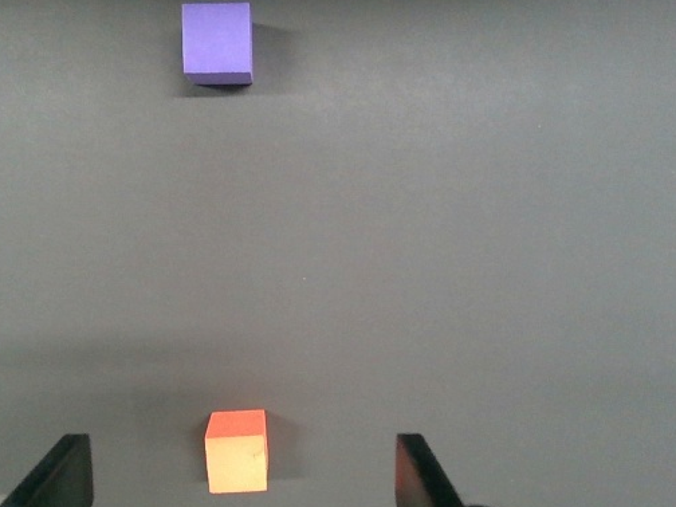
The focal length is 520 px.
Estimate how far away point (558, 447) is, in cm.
59.9
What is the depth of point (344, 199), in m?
0.554
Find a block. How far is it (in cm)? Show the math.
Pixel: (215, 28)
Endpoints: (183, 44), (251, 44)
Size in pixels = 251 - 183 = 68 px
Real size ≈ 6.4 cm
Depth = focal length · real size / size in pixels = 520 · 6.4 / 68 = 48.9 cm
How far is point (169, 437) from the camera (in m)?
0.598
